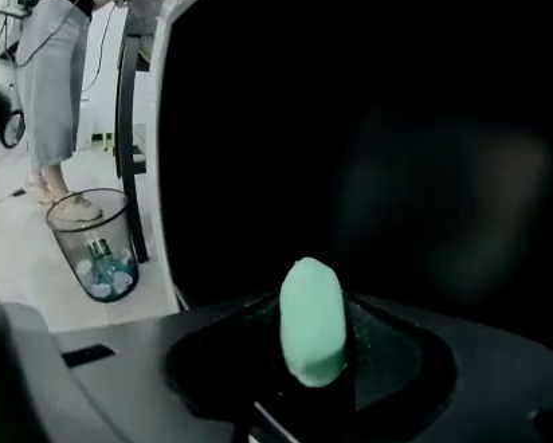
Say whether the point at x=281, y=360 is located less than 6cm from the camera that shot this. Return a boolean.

False

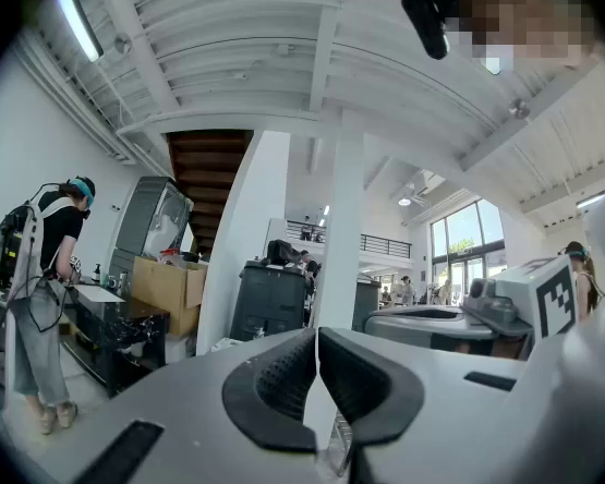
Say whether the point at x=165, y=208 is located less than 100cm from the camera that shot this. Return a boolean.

False

